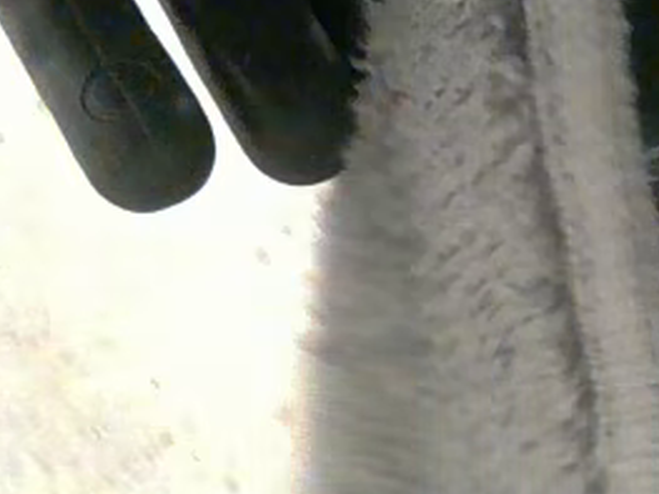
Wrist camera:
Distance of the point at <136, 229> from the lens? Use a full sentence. Seen from the camera, the point at <136, 229> lies at a depth of 583 mm.
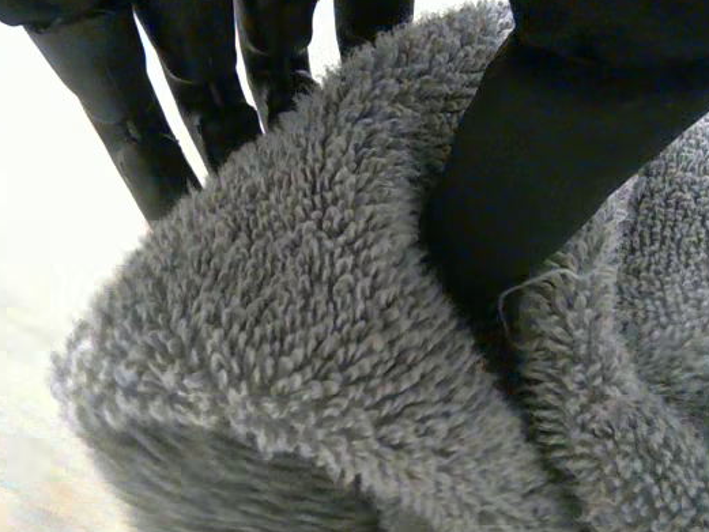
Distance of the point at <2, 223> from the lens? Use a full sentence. Seen from the camera, the point at <2, 223> lies at a depth of 567 mm.
